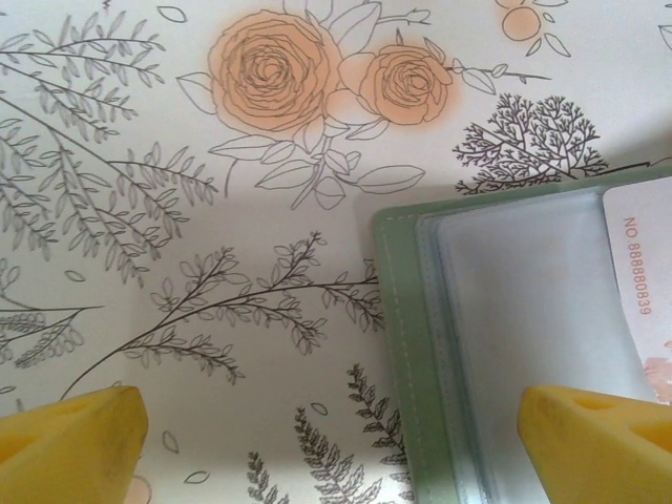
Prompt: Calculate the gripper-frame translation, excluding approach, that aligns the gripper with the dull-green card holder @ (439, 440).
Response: right: 0.027 meters, down: 0.027 meters

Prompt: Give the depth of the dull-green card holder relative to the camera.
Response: approx. 0.116 meters

